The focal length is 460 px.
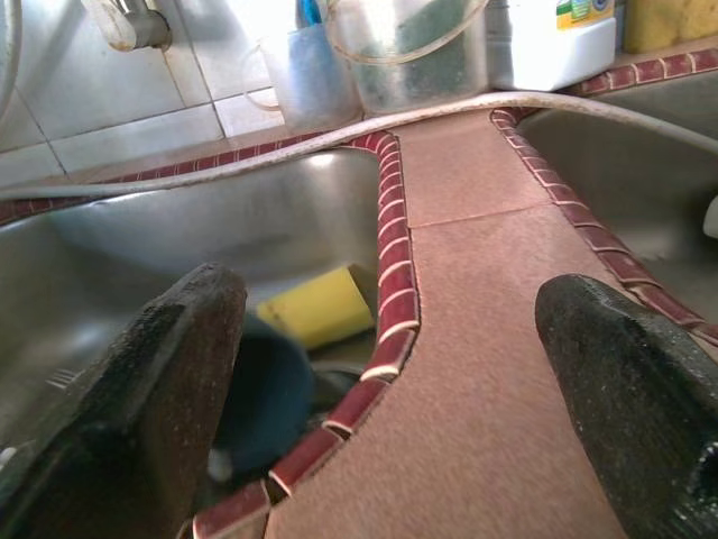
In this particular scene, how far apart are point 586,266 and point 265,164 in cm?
28.4

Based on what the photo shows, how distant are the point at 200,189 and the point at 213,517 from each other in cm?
33.2

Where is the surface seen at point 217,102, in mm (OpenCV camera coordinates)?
(-141, -159, 445)

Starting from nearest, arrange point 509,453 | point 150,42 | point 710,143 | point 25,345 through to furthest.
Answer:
point 509,453 → point 710,143 → point 150,42 → point 25,345

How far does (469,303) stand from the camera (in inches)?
5.63

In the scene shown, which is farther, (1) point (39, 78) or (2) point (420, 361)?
(1) point (39, 78)

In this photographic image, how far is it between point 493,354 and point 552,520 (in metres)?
0.05

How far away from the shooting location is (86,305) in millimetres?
452

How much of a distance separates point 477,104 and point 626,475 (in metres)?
0.30

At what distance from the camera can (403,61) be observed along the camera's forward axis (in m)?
0.31

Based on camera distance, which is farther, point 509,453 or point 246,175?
point 246,175

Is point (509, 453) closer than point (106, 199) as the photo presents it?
Yes

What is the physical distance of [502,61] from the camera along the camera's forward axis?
34.2 cm

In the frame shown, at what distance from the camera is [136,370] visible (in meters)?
0.06

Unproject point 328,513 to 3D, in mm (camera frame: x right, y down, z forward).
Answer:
(-7, 52, 94)

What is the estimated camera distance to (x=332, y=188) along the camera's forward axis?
0.38 metres

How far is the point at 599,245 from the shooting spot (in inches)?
6.11

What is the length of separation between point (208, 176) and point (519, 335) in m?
0.32

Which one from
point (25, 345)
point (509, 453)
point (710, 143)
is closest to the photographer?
point (509, 453)

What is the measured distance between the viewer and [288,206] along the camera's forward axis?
395 mm

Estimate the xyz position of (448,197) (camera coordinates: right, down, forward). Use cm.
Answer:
(4.2, -3.2, 21.9)

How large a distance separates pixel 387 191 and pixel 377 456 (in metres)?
0.17

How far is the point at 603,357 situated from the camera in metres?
0.08
